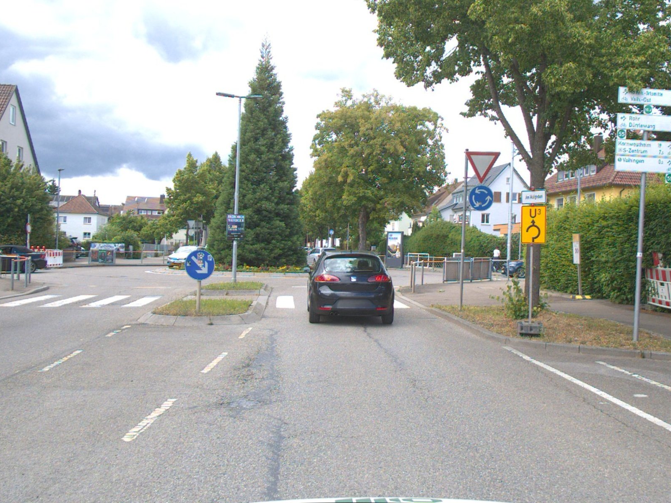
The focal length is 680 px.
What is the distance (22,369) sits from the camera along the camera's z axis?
833cm

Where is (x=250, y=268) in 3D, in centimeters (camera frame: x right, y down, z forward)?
(-438, 81, 3494)

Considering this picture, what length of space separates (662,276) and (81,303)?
14.5 metres

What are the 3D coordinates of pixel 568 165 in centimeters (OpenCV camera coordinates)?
(546, -193, 1576)

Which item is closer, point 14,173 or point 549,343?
point 549,343

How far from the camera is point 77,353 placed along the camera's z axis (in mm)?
9476

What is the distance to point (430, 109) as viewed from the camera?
2495 inches

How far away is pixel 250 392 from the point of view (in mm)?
7254

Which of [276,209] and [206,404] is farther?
[276,209]

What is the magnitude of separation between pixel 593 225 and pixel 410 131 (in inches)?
1606

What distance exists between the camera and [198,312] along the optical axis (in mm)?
13405

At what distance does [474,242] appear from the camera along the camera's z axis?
48.7 meters

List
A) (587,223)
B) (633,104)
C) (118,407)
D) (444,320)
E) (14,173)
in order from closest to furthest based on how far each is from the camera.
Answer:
(118,407) → (633,104) → (444,320) → (587,223) → (14,173)

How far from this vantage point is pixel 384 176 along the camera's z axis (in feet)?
194

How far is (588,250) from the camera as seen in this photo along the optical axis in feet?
64.2

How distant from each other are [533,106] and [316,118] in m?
48.2

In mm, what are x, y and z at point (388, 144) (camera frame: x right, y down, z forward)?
(4397, -8417, 55760)

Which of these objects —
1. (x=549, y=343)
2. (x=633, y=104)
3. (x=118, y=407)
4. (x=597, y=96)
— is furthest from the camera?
(x=597, y=96)

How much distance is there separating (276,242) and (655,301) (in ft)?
75.4

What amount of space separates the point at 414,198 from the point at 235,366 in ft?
172

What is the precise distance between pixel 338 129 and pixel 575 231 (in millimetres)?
41985

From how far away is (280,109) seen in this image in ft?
125

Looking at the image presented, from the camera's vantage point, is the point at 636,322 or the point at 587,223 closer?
the point at 636,322
